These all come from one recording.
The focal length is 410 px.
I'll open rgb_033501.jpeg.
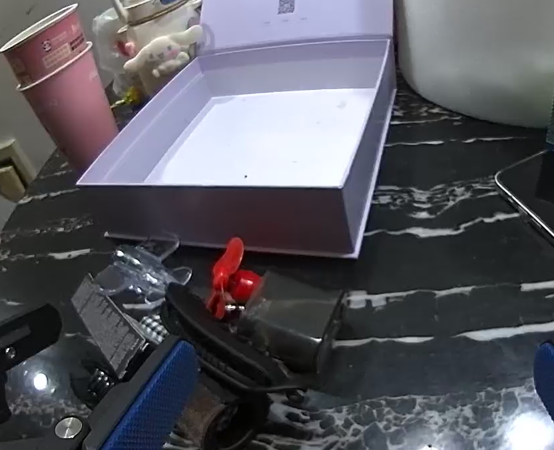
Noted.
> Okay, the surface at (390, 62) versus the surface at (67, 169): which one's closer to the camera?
the surface at (390, 62)
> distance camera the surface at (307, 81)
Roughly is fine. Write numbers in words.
forty-two centimetres
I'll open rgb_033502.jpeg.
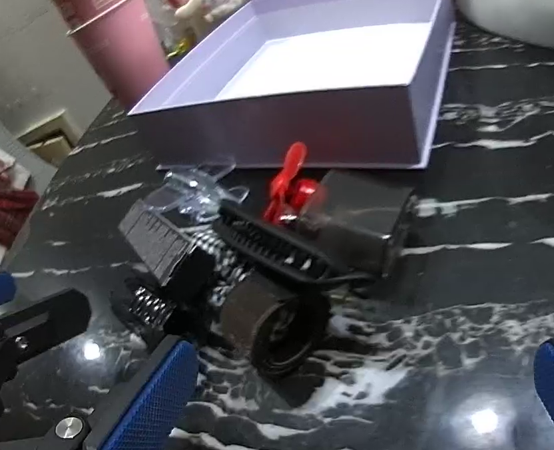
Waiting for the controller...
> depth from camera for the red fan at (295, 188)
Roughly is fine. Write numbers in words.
twenty-three centimetres
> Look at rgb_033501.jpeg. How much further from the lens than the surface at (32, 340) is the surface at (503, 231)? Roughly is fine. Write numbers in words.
nine centimetres
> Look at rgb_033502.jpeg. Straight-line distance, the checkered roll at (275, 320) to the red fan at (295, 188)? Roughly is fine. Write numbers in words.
nine centimetres
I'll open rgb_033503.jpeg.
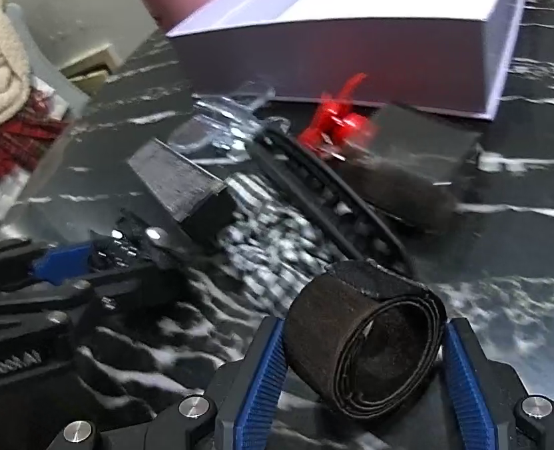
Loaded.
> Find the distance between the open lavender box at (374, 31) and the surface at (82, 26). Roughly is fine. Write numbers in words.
one hundred three centimetres
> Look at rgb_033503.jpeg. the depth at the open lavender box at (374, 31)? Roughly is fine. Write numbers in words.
eighteen centimetres
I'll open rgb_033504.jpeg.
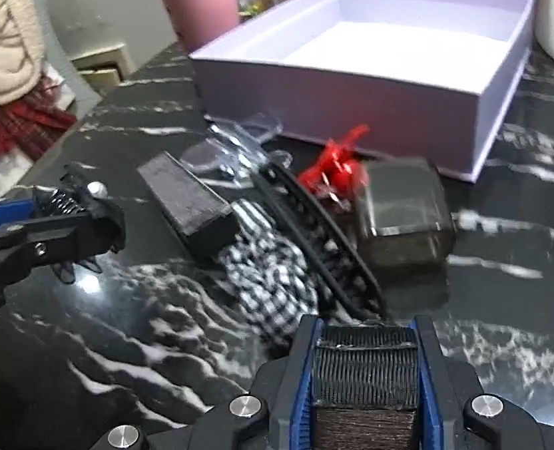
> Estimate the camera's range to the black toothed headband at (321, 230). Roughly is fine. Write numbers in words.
seventeen centimetres
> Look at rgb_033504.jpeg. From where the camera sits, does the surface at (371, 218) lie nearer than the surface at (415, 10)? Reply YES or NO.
YES
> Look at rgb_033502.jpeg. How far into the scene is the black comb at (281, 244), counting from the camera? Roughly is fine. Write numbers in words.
eighteen centimetres
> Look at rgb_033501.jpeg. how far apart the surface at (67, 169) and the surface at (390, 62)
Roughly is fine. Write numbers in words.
thirty-nine centimetres
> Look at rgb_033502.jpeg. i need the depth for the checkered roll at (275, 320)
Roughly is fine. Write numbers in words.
sixteen centimetres
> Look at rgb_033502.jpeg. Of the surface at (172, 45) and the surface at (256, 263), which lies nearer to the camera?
the surface at (256, 263)
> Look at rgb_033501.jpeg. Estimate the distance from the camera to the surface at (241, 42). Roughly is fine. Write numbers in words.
forty-one centimetres
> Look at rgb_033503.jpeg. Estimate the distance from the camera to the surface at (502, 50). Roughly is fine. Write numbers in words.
twenty centimetres
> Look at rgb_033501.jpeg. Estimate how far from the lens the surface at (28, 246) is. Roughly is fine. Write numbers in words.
thirty-seven centimetres
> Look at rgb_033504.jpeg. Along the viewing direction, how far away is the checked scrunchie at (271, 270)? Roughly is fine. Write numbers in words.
seventeen centimetres
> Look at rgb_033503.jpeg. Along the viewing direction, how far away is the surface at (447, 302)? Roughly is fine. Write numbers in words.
fourteen centimetres
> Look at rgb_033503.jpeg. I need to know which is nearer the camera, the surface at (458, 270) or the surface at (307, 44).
the surface at (458, 270)
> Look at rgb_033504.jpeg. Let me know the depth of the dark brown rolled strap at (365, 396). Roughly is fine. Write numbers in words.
eight centimetres
